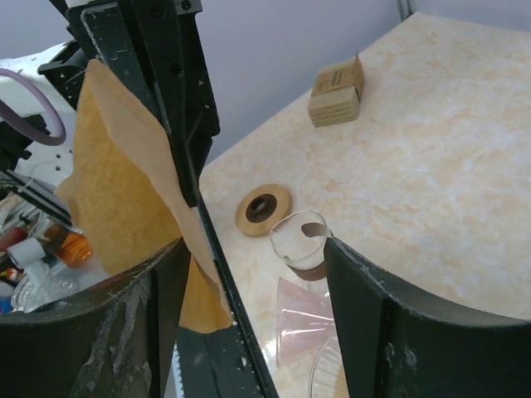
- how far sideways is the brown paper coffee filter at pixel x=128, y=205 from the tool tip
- Left: 52 mm
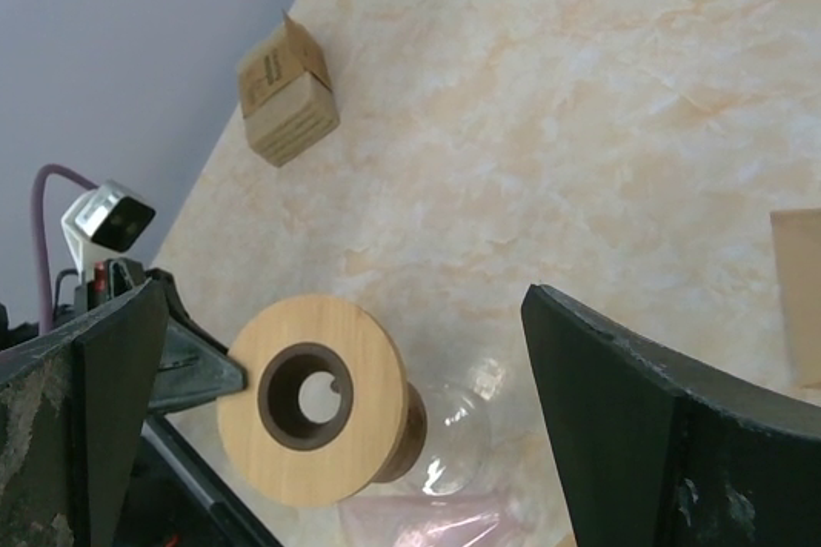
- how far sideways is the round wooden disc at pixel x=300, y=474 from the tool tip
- Left: 30 mm
